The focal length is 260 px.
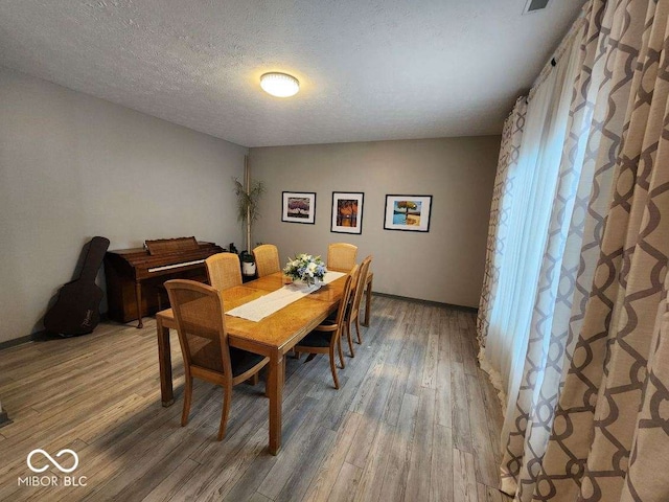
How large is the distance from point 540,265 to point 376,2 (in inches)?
66.2

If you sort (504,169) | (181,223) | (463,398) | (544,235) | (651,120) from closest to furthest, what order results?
1. (651,120)
2. (544,235)
3. (463,398)
4. (504,169)
5. (181,223)

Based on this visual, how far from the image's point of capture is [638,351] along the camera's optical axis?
71 centimetres

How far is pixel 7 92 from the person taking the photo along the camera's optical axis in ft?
7.59

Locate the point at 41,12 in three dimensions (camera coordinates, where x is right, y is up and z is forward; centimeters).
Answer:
(-177, 144, 158)

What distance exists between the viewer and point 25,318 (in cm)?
259

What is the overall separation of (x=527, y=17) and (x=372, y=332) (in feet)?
9.75

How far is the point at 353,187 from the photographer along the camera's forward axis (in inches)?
175

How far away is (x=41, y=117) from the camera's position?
2518 millimetres

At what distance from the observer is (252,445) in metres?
1.62

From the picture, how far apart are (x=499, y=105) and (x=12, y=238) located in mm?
4841

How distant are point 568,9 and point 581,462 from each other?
6.94 feet

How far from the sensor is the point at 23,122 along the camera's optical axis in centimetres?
242

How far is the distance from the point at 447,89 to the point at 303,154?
2.87m

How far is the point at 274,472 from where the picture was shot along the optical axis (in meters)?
1.47

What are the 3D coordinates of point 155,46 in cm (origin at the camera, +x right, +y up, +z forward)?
(-128, 146, 187)

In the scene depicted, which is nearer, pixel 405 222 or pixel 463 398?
pixel 463 398

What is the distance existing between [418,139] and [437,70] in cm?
202

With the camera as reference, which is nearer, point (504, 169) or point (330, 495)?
point (330, 495)

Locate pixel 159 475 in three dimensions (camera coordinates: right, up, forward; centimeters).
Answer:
(-95, -122, 142)

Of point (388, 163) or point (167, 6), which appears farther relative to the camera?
point (388, 163)

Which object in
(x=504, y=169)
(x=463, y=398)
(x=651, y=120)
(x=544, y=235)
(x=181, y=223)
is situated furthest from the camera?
(x=181, y=223)

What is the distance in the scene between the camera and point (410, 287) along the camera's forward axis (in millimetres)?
4301
